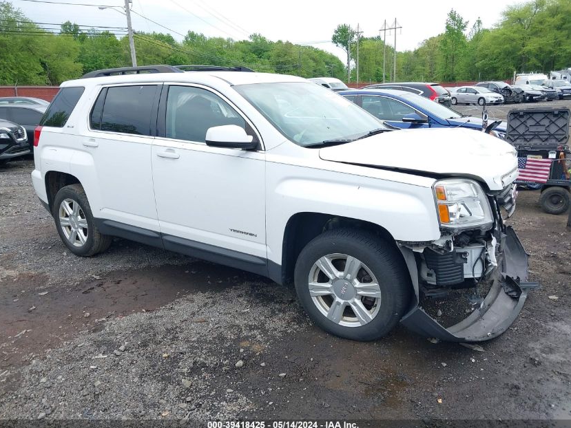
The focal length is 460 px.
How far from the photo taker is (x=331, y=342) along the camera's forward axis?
3444 millimetres

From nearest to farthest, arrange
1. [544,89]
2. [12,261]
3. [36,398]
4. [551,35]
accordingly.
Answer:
[36,398], [12,261], [544,89], [551,35]

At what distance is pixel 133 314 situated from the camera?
4.01 metres

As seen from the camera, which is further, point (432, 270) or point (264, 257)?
point (264, 257)

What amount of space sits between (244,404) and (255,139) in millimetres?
1876

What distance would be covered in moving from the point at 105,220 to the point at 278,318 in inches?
86.4

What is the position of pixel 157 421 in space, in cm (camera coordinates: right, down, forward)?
(-75, 122, 273)

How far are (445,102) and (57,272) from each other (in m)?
15.8

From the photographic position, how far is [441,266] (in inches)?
118

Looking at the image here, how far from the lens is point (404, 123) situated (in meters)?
8.63

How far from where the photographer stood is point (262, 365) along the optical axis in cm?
321

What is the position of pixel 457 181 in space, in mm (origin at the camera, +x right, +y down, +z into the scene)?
(1085, -206, 2926)

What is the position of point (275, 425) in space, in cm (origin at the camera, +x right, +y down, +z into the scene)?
(-6, 121, 267)

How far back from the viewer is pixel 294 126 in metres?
3.69

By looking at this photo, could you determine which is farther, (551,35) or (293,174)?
(551,35)

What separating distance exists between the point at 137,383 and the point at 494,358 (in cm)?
242

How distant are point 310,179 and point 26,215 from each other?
19.9 ft

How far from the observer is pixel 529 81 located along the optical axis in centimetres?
3612

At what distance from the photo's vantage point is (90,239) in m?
5.15

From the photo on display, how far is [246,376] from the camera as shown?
3109 millimetres

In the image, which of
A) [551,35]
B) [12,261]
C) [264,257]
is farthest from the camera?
[551,35]

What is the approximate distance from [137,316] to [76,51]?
2678 inches

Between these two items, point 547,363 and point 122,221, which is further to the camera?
point 122,221
